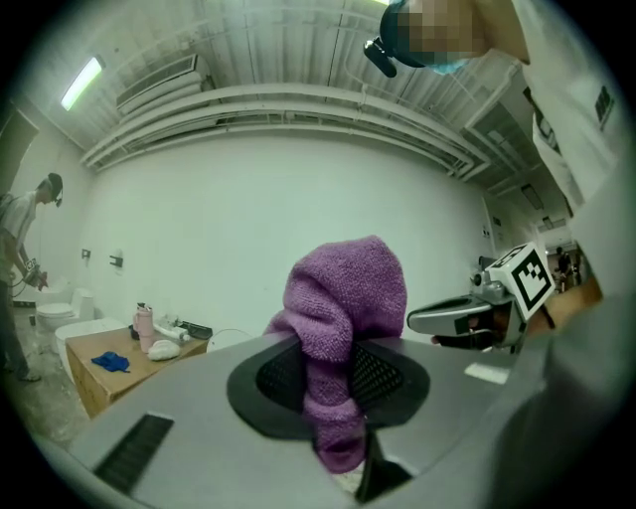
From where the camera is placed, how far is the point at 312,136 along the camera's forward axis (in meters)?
1.29

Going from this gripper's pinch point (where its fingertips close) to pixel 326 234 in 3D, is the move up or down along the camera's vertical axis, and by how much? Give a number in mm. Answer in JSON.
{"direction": "up", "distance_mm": 199}

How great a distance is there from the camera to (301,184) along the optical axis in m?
1.17

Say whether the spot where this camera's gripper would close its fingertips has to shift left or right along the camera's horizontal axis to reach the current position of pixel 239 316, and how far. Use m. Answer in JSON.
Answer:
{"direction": "left", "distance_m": 0.568}

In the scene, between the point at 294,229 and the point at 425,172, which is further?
the point at 425,172

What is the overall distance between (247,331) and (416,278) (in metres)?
1.40

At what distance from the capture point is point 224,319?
919mm

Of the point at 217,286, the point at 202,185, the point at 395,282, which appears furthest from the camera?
the point at 202,185

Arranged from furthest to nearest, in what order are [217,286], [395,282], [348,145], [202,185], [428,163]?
[428,163] → [348,145] → [202,185] → [217,286] → [395,282]

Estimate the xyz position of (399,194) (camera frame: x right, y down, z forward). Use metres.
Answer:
(0.772, -0.569, 1.288)

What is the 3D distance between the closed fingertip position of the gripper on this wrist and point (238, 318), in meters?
1.09

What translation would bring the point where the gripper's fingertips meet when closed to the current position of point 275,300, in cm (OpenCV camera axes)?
(-31.1, 27.6, 88.3)

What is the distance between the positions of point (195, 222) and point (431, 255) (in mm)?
2092

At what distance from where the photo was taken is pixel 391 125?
3.450 feet

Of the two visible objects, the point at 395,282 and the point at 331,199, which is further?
the point at 331,199

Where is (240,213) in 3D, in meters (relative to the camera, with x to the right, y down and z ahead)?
(-0.608, -0.312, 1.066)

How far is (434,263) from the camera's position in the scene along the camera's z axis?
1.21m

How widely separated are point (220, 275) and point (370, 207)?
1.30 m

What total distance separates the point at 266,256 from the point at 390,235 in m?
1.00

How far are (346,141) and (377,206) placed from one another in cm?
78.2

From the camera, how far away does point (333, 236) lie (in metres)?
1.13

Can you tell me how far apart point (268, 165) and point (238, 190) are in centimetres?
34.1

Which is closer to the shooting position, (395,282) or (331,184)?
(395,282)

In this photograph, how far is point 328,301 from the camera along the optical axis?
3.72 inches

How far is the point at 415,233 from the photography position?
1.23m

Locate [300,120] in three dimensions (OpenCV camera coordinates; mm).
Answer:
(-185, -1298, 1179)

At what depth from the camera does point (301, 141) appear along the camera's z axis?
4.132 feet
